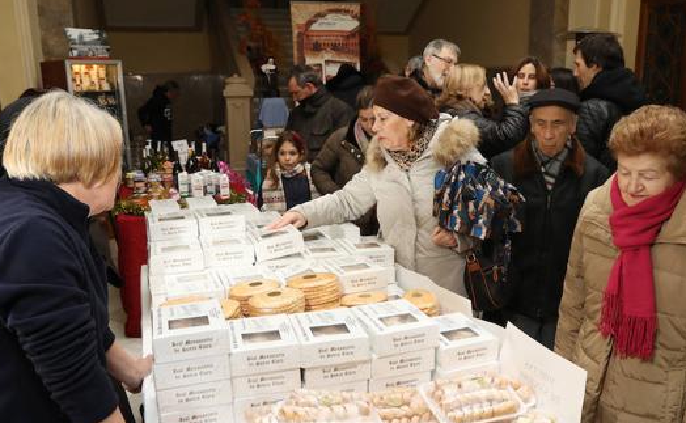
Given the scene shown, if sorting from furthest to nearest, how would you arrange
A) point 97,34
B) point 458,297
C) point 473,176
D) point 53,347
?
point 97,34 → point 473,176 → point 458,297 → point 53,347

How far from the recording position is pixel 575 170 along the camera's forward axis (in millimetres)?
2350

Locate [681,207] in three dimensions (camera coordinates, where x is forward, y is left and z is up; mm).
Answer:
(1612, -941, 11)

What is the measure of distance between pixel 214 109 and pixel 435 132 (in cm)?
1143

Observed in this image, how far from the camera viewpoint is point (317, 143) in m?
4.83

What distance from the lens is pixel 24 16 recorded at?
634 centimetres

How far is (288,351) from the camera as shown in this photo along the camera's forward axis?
4.80 feet

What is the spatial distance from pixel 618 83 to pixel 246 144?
21.6ft

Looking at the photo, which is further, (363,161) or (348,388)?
(363,161)

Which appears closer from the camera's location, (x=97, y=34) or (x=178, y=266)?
(x=178, y=266)

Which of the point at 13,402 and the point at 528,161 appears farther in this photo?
the point at 528,161

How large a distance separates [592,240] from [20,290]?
156 centimetres

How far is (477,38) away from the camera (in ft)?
33.0

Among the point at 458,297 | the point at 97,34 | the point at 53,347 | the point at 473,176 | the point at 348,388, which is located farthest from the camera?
the point at 97,34

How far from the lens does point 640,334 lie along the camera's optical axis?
1.67 metres

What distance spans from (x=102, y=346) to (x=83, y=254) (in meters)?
0.31

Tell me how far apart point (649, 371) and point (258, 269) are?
4.27 feet

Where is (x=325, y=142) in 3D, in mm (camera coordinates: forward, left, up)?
(4553, 133, 530)

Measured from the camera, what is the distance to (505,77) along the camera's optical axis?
10.1ft

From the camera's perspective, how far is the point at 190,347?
4.65 feet

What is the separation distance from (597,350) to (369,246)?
34.0 inches

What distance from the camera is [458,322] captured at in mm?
1728

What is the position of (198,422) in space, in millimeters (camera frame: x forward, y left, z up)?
(1479, 360, -525)
